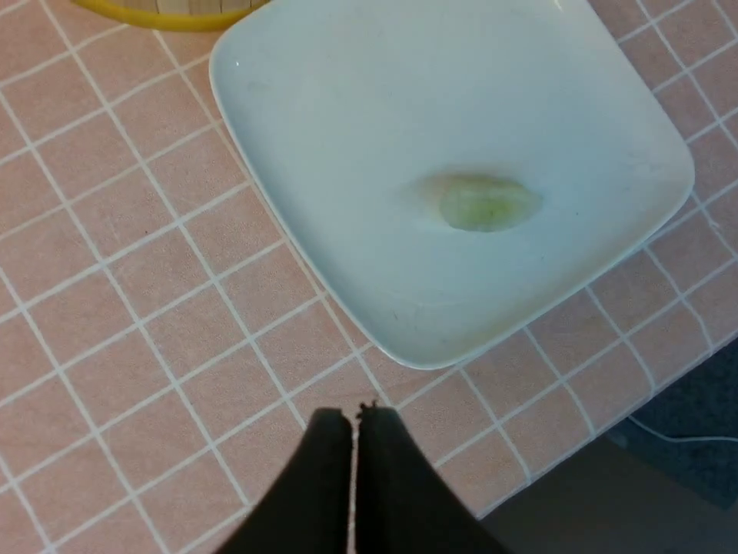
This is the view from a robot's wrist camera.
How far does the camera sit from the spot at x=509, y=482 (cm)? Around 40.2 centimetres
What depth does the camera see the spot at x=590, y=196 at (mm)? Around 437 millimetres
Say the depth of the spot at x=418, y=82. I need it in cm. Around 43.1 centimetres
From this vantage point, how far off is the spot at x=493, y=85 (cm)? Around 44.0 centimetres
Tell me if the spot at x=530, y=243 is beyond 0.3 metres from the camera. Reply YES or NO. YES
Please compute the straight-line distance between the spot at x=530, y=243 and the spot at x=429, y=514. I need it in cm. Around 35.9 centimetres
